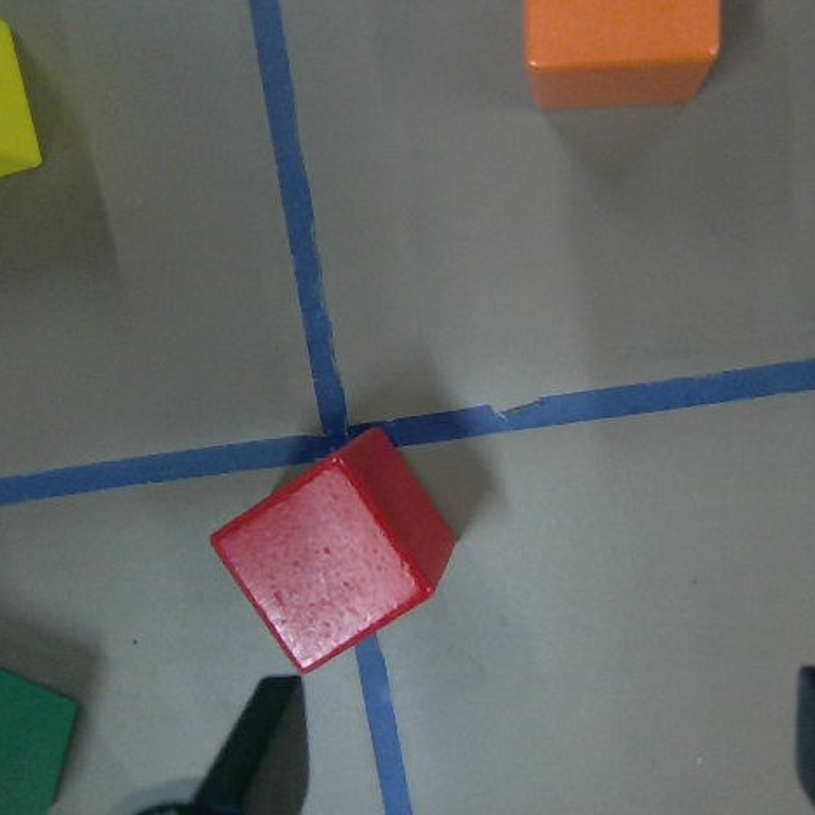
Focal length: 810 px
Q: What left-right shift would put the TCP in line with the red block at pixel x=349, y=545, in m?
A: left by 0.051
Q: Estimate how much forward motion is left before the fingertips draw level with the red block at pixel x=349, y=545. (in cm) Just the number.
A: 7.2
